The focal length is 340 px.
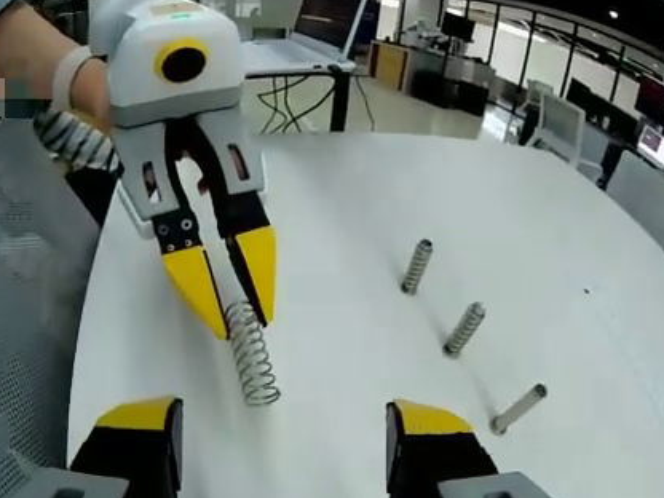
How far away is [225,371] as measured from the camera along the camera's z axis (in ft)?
0.745

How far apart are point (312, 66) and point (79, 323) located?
0.475 metres

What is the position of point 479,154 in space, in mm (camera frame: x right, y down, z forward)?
(345, -215, 707)

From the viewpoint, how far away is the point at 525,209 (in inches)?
20.80

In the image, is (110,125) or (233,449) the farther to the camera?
(233,449)

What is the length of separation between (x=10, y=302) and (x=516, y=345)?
45.2 cm

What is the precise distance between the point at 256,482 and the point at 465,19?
5.358 meters

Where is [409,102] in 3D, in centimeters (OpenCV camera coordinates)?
(113.0, -200.7, 432.8)

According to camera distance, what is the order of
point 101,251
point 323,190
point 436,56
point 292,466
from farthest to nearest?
1. point 436,56
2. point 323,190
3. point 101,251
4. point 292,466

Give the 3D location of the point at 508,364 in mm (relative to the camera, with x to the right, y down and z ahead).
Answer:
(166, 102, 270)

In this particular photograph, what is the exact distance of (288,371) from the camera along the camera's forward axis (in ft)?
0.777

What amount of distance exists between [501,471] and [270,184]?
1.378ft

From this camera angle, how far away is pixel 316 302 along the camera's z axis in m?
0.296

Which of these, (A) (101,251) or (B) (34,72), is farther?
(A) (101,251)

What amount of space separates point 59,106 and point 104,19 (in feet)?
0.406

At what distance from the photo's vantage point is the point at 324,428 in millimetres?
206

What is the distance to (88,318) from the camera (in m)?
0.232

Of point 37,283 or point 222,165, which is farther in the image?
point 37,283

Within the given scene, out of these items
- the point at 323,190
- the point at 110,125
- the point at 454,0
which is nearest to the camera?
the point at 110,125

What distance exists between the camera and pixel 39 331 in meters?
0.196

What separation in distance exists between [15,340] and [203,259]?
0.189 metres

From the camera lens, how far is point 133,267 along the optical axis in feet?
0.949

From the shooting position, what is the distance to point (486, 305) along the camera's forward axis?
32.5cm
